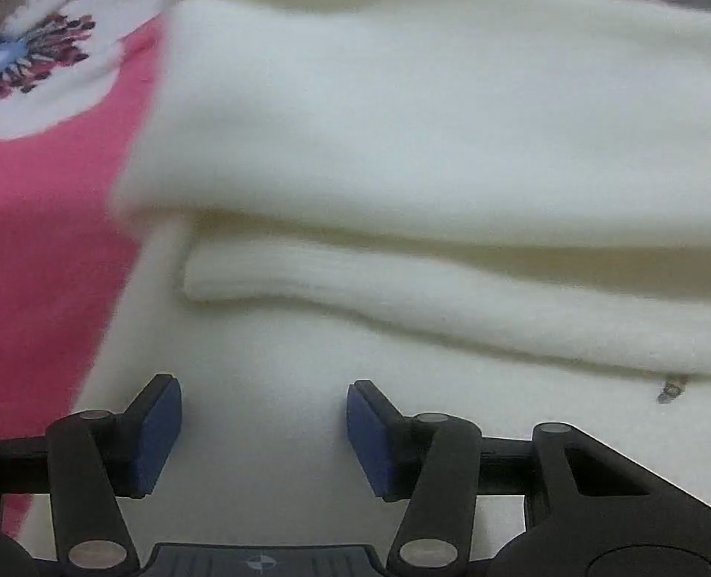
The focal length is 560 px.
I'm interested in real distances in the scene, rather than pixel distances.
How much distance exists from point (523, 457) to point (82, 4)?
1.348 feet

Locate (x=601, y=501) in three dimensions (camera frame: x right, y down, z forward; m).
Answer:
(0.039, 0.033, 0.077)

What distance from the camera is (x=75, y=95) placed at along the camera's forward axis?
0.898 ft

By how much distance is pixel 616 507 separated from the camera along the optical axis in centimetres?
7.5

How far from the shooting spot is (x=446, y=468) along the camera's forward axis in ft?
0.296

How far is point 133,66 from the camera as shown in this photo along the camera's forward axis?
11.57 inches

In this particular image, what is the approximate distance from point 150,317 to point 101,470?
83 mm

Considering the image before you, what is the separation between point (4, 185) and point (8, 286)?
0.067 meters

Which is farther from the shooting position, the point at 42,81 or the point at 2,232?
the point at 42,81

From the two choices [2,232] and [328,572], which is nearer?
[328,572]

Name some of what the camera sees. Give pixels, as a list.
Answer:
- cream knitted sweater (485,129)

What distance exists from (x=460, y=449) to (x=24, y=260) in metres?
0.191

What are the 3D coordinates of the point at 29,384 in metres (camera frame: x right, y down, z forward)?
(-0.111, 0.035, 0.168)

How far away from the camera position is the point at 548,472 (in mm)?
87

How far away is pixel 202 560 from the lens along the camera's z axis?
0.065 meters

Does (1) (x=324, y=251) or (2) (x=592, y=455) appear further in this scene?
(1) (x=324, y=251)

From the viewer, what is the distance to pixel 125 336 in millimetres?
155

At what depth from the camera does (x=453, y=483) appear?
0.282 ft
